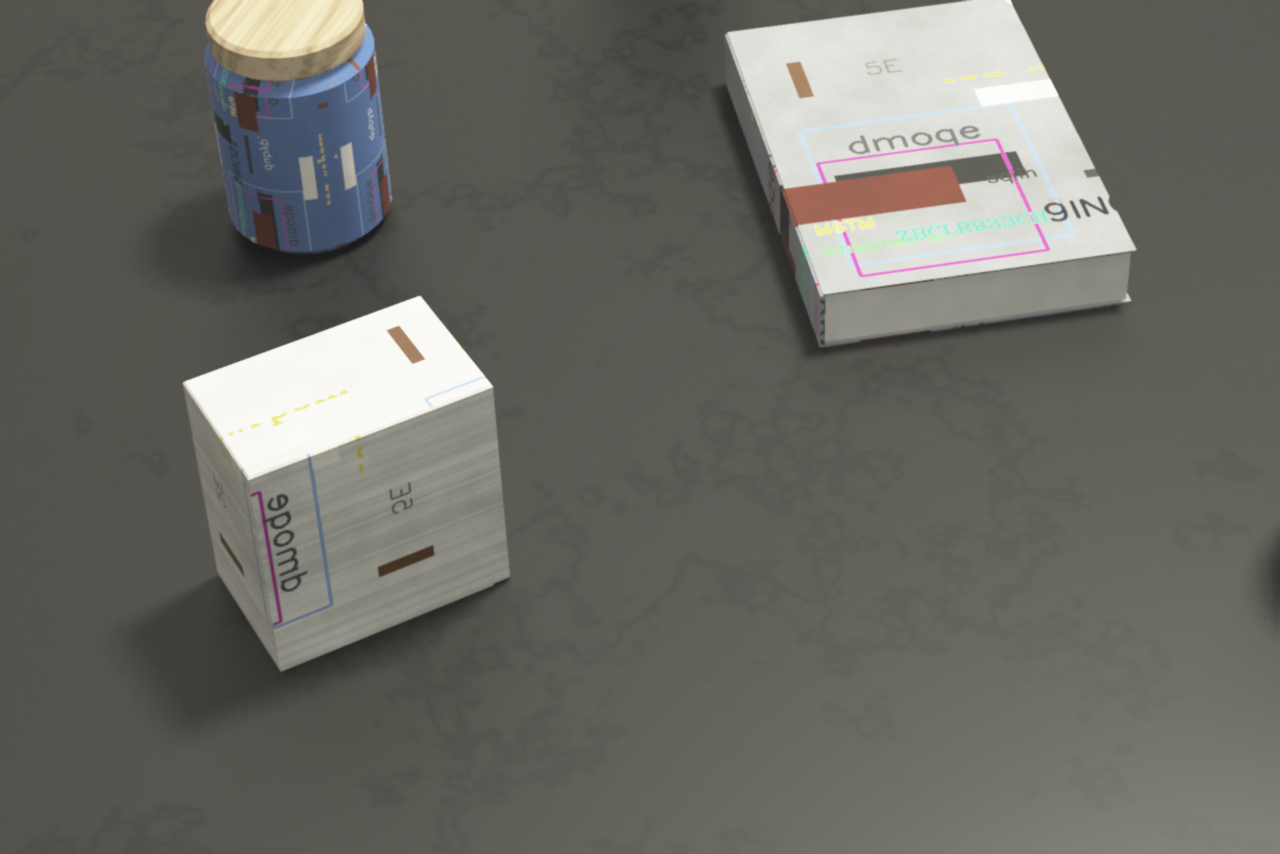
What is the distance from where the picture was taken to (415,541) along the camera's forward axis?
105.3 cm

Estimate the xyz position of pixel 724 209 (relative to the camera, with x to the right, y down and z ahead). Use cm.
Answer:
(3.7, -9.6, 126.0)

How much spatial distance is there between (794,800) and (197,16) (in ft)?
1.883

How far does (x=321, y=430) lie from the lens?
1011 millimetres

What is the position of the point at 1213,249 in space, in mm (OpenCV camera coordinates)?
(246, -76, 1227)

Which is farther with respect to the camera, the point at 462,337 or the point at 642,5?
the point at 642,5

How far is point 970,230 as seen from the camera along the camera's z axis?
1.197 meters

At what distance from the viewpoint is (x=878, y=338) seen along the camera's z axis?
1.190 metres

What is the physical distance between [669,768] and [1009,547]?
17.0 centimetres

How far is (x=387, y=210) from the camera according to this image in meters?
1.257

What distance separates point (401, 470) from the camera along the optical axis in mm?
1028

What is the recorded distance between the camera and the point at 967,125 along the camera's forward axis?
125.3cm

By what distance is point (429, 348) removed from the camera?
41.03 inches

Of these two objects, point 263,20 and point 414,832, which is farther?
point 263,20

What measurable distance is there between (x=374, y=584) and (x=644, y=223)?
0.875ft

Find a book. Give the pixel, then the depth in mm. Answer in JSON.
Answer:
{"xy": [924, 172], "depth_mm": 1228}

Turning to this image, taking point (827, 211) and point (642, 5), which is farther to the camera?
point (642, 5)

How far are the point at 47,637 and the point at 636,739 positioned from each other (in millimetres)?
229
